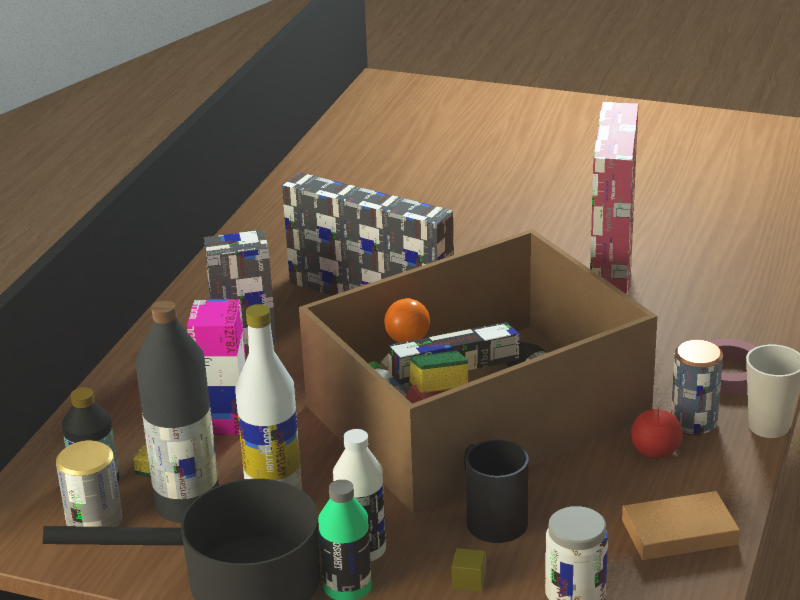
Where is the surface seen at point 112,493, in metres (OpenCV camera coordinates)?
(-0.376, 0.253, 2.199)

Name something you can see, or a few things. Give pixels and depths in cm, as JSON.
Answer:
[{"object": "jar", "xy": [576, 555], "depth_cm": 201.3}, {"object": "cup", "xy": [772, 388], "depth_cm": 230.1}]

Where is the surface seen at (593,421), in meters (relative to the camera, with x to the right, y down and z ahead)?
(0.270, 0.169, 2.346)

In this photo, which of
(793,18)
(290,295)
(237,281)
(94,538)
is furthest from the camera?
(793,18)

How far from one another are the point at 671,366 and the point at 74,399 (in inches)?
34.81

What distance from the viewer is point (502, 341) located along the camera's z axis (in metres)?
2.33

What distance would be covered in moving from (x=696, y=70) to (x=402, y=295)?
313.5 cm

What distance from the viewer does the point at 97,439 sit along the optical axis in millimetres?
2254

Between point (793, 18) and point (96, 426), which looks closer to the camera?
point (96, 426)

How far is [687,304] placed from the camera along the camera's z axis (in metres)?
2.66

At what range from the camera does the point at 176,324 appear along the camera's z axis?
212.0 centimetres

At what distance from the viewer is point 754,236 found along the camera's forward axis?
2.84 metres

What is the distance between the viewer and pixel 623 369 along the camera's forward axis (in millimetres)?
2331

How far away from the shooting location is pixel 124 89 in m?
5.37

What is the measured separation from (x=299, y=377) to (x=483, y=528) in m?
0.47

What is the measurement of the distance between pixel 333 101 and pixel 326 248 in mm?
742

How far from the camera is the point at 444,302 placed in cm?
250.1

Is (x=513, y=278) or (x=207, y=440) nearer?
(x=207, y=440)
